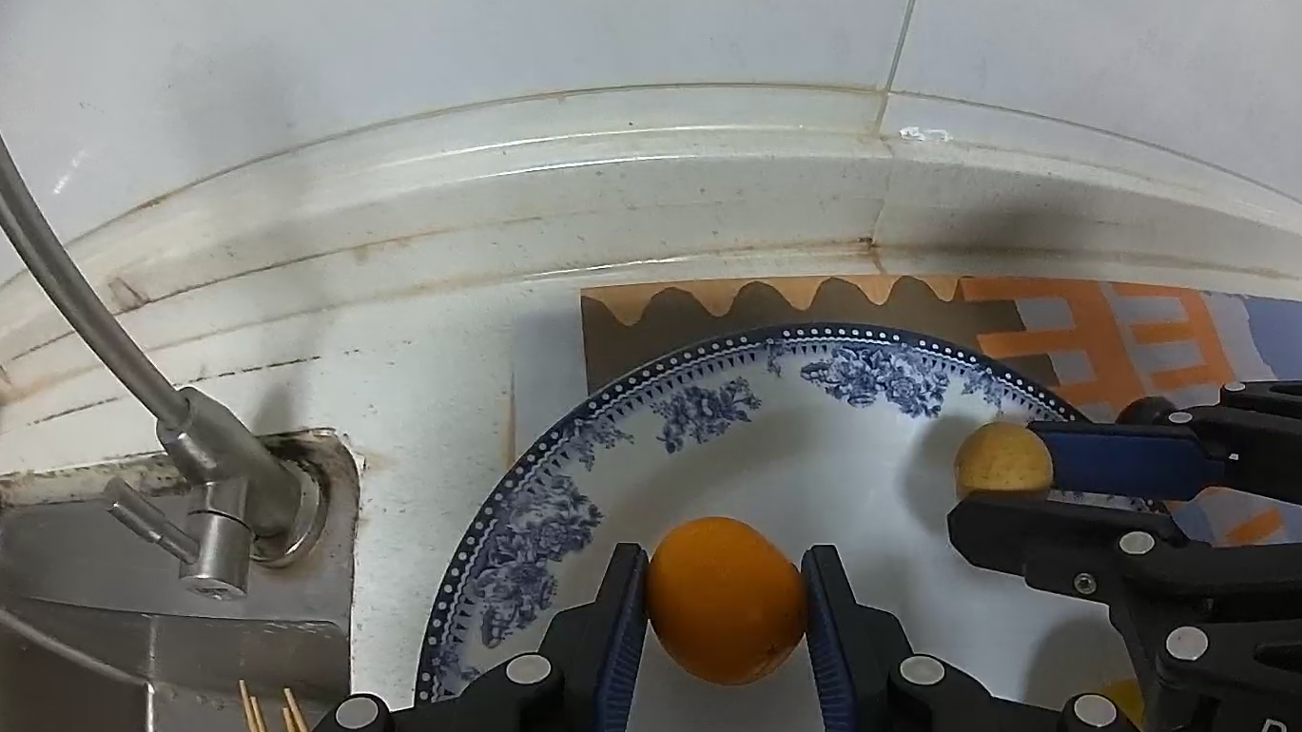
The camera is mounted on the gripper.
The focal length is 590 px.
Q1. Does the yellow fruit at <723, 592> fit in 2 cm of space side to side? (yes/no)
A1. no

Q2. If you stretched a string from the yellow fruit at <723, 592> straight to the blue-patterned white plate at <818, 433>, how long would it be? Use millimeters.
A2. approx. 68 mm

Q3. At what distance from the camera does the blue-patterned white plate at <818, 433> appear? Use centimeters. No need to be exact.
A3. approx. 16 cm

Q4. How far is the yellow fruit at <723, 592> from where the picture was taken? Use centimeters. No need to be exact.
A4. approx. 10 cm

